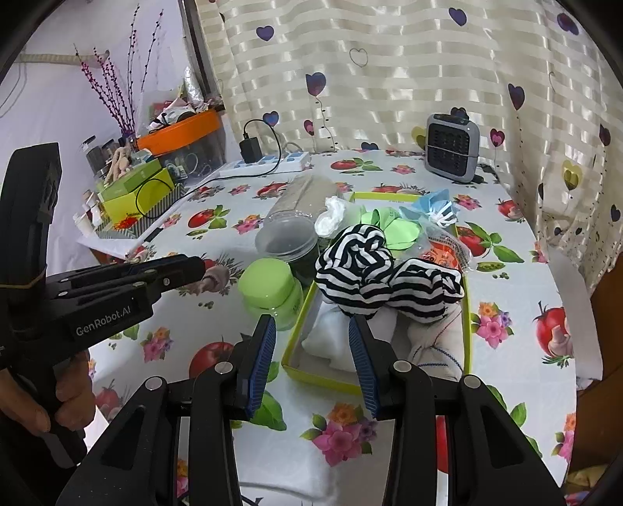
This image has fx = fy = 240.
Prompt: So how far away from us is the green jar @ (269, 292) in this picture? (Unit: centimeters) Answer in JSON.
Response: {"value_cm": 20.5}

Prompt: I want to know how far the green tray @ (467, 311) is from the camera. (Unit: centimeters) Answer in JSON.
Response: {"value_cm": 17.7}

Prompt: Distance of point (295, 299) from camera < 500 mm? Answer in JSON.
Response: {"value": true}

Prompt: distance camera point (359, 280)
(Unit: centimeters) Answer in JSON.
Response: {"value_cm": 19.0}

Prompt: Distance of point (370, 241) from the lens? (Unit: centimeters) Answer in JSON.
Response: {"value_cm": 19.2}

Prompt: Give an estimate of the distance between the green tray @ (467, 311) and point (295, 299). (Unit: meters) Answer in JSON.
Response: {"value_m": 0.163}

